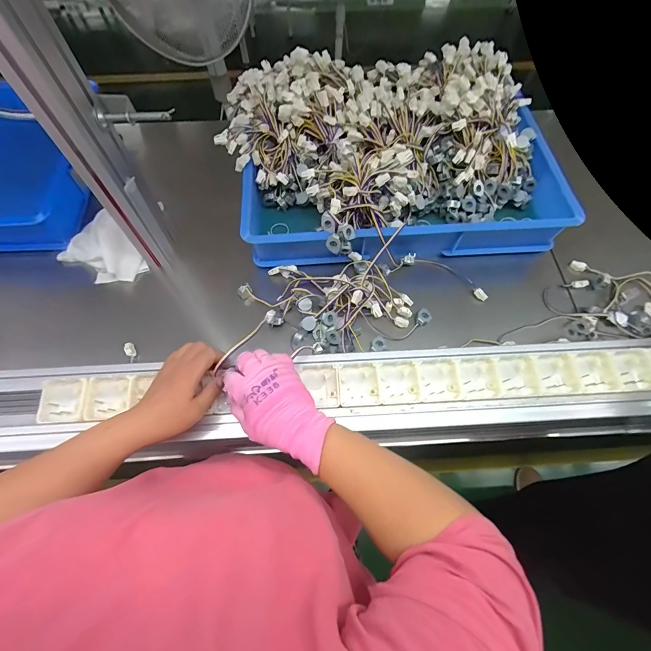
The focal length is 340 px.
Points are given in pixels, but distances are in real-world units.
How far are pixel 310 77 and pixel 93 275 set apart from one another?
0.57m

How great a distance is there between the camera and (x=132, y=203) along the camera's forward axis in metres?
0.55

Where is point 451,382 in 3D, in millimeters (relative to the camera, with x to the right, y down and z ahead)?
(160, 72, 434)

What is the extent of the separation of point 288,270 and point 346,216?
0.475 ft

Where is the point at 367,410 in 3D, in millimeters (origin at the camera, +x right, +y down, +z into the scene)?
(51, 104, 423)

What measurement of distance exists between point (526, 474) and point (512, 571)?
1.23 meters

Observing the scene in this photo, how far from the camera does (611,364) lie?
443 mm

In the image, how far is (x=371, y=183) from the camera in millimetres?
583

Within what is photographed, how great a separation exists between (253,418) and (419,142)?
602 mm

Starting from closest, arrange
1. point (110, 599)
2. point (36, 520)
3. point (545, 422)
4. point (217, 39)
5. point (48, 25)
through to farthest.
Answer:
1. point (110, 599)
2. point (36, 520)
3. point (545, 422)
4. point (48, 25)
5. point (217, 39)

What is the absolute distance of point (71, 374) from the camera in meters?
0.44

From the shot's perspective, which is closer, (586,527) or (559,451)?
(586,527)

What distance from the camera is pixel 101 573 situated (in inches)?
8.12

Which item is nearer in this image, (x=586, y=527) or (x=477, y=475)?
(x=586, y=527)

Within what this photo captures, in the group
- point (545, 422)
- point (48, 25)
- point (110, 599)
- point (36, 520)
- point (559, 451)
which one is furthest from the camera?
point (559, 451)

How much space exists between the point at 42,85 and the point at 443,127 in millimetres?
645

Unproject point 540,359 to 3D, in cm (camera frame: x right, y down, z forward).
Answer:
(28.0, 4.4, 44.6)

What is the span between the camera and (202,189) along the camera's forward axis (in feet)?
3.51

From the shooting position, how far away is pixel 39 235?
30.15 inches

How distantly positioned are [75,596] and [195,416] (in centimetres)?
18.9

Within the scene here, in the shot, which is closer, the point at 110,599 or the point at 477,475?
the point at 110,599

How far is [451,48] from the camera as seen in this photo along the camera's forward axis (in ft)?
2.36

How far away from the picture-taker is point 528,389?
433 mm
